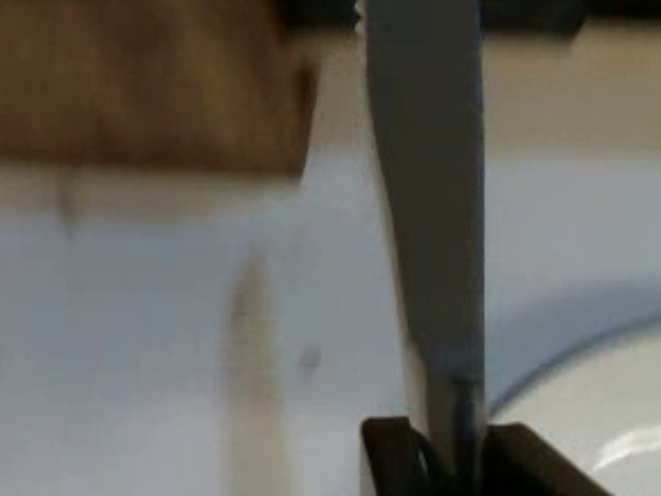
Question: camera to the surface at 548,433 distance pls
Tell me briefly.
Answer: Looking through the camera, the surface at 548,433 is about 14.9 inches away.

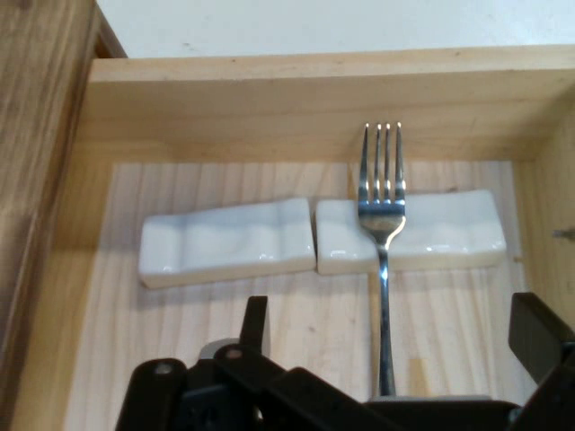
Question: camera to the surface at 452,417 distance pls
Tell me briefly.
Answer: Looking through the camera, the surface at 452,417 is about 4.0 inches away.

